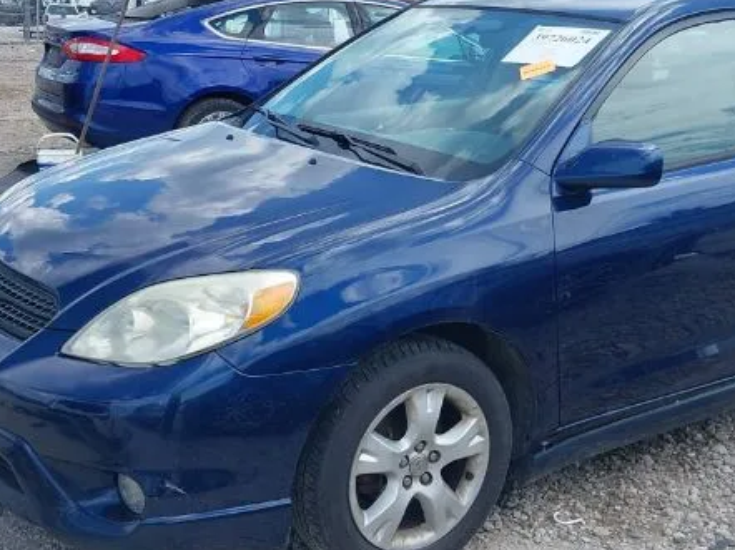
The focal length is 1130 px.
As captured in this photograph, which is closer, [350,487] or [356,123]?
[350,487]

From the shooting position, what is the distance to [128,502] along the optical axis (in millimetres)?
2963

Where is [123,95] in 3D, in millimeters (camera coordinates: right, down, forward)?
(-1772, -1313, 8370)

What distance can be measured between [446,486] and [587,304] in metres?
0.70

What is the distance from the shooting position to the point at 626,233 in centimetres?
350

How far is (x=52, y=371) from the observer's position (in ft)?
9.76

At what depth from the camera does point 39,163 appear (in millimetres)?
8176

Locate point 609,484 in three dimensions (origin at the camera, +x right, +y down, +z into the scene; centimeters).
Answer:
(86, 74, 399)

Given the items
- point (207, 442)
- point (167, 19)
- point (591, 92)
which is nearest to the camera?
point (207, 442)

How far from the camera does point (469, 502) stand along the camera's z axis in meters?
3.36

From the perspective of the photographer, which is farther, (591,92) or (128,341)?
(591,92)

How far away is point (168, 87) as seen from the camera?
837 cm

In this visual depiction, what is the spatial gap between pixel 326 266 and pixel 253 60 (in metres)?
5.94

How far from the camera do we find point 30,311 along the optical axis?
3178 millimetres

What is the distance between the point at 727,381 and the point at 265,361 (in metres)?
1.87

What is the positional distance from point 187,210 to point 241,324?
1.98 feet

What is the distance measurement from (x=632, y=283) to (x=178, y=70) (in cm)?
557

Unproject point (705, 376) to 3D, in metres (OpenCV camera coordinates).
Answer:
(1.18, 0.35, 3.89)

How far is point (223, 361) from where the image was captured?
9.52 feet

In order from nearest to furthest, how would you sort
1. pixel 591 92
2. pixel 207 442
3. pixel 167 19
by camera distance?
pixel 207 442 < pixel 591 92 < pixel 167 19

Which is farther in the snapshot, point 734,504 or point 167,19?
point 167,19

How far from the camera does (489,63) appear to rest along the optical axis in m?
3.87

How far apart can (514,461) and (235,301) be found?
1.09m
